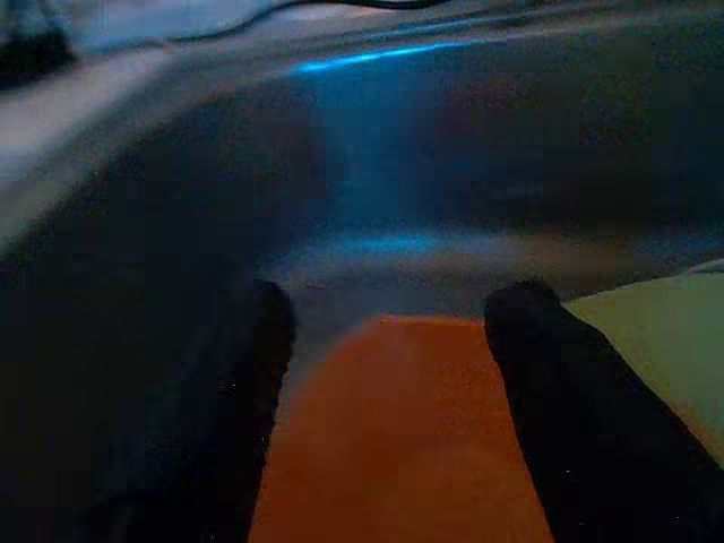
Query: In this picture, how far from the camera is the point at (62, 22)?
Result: About 0.402 meters
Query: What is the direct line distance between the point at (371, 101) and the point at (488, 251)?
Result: About 0.144 meters
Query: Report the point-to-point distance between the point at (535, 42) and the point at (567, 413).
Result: About 0.276 meters
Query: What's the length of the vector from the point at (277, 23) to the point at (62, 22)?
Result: About 0.200 meters
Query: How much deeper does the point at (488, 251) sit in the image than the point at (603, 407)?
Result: About 0.290 meters
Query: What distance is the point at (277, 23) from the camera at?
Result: About 0.378 meters
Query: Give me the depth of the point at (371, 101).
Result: About 0.320 meters
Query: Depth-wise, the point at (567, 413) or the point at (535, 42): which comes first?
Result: The point at (567, 413)
